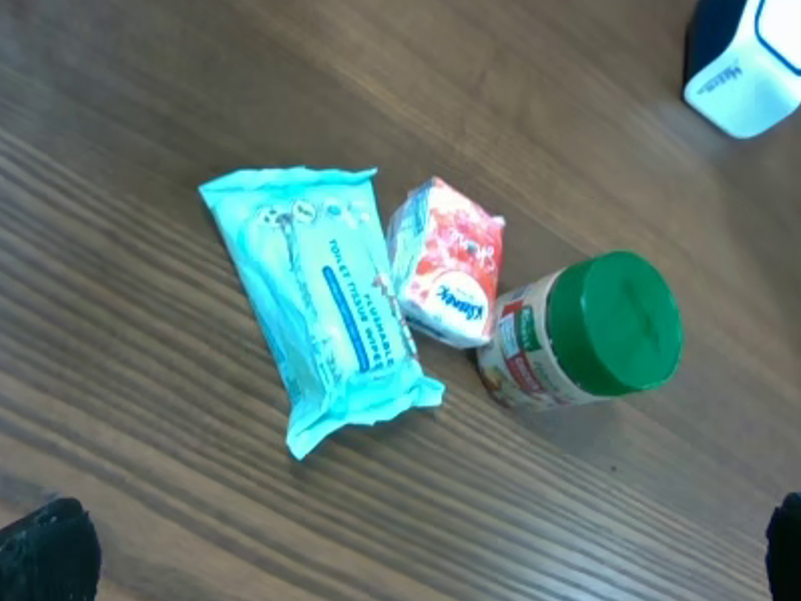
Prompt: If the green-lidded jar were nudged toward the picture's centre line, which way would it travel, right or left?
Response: left

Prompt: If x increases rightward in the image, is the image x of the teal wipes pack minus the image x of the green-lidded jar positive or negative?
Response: negative

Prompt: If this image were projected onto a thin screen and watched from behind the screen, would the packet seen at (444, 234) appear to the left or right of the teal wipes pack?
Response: left

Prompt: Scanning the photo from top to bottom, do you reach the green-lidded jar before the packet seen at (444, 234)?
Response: no

